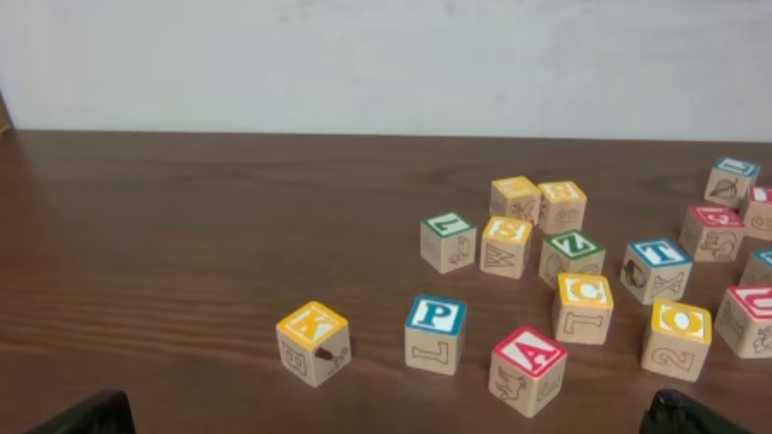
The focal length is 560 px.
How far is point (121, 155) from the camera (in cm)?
60.3
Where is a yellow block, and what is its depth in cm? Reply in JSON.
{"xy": [312, 324], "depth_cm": 31.8}
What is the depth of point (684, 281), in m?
0.363
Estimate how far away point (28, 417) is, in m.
0.305
